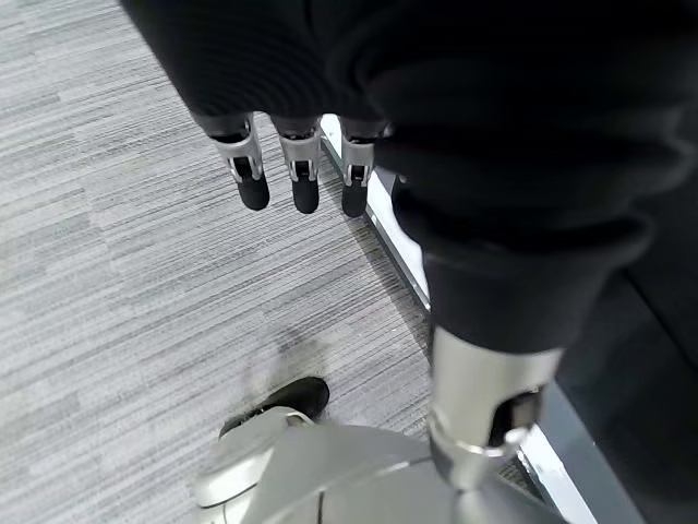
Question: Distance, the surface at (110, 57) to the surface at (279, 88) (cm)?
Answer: 99.1

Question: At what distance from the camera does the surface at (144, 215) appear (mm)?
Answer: 655

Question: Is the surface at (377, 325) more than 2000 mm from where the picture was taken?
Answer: Nope.

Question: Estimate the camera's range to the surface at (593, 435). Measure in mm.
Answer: 495

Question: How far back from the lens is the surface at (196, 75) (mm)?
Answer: 71

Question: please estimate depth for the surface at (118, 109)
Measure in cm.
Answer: 72.1

